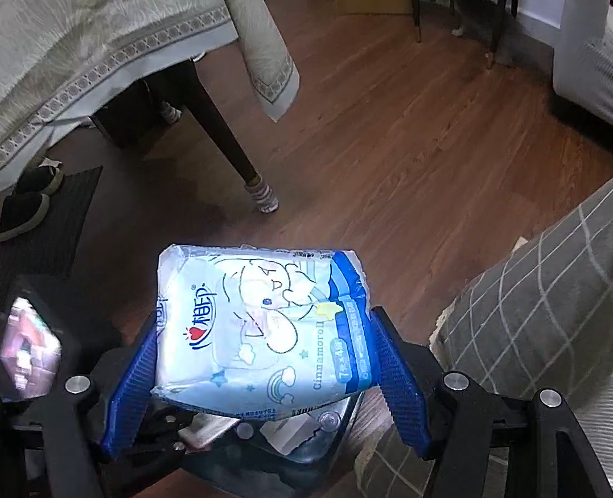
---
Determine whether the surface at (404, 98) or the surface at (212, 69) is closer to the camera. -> The surface at (404, 98)
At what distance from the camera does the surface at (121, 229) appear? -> About 32.3 inches
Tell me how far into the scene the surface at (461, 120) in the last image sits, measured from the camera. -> About 33.7 inches
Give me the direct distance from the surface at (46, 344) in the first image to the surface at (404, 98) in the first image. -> About 40.5 inches
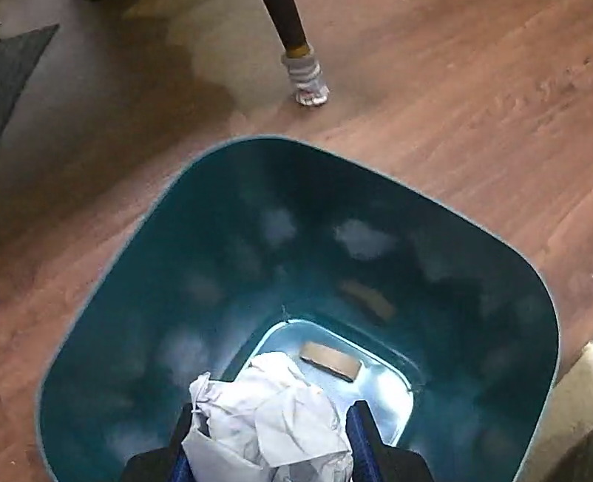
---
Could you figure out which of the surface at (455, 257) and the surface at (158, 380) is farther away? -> The surface at (158, 380)
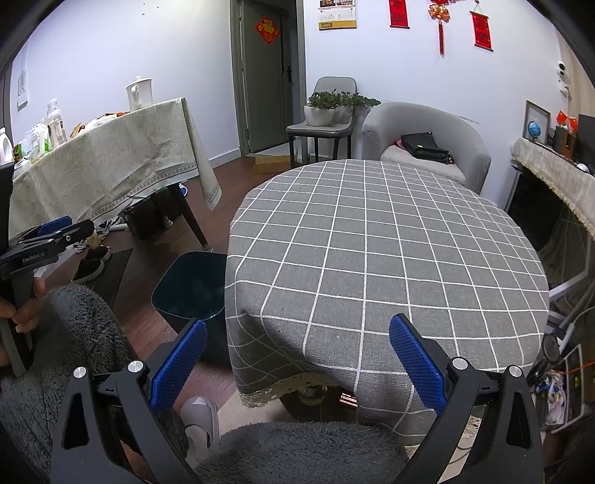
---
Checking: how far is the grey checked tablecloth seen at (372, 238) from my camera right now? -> About 9.9 inches
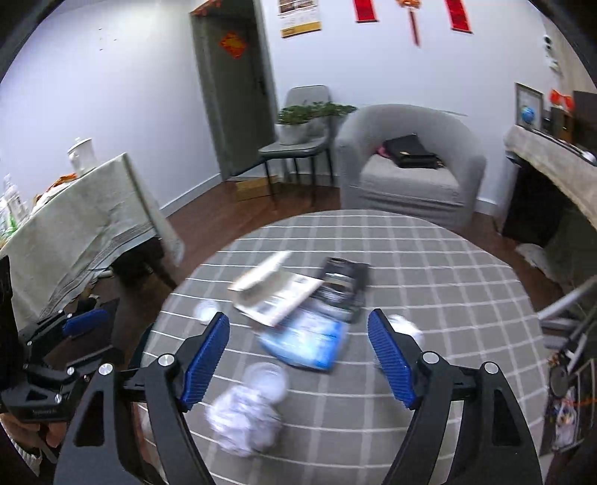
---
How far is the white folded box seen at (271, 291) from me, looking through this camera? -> About 9.1 inches
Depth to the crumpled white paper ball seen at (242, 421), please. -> About 4.9 inches
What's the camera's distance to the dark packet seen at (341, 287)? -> About 9.2 inches
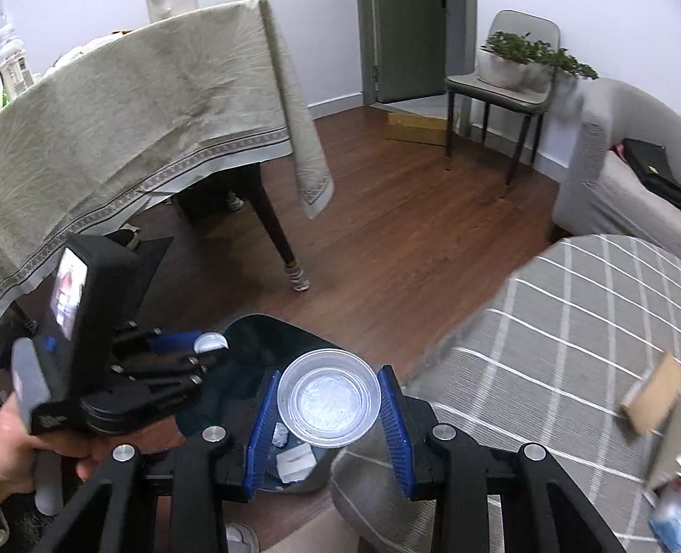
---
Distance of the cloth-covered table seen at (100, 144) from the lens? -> About 12.3 inches
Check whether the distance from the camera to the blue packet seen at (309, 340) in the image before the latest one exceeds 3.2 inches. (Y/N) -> Y
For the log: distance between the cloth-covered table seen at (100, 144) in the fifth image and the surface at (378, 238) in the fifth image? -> About 32.9 inches
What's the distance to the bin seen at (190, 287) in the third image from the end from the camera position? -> About 26.4 inches
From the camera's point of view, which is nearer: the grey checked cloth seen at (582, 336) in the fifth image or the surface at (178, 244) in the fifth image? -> The grey checked cloth seen at (582, 336) in the fifth image
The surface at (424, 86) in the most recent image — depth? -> About 88.1 inches
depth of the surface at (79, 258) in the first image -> About 31.0 inches
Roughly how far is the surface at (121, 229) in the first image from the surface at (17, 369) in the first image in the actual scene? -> About 31.1 inches
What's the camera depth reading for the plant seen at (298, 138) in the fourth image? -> About 52.9 inches
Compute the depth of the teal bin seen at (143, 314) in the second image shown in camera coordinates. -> About 10.5 inches
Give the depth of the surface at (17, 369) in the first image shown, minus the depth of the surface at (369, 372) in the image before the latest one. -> -2.4 inches
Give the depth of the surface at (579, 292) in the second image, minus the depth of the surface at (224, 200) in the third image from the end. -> -41.0 inches
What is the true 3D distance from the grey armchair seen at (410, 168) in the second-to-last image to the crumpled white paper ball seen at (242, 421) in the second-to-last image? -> About 46.7 inches
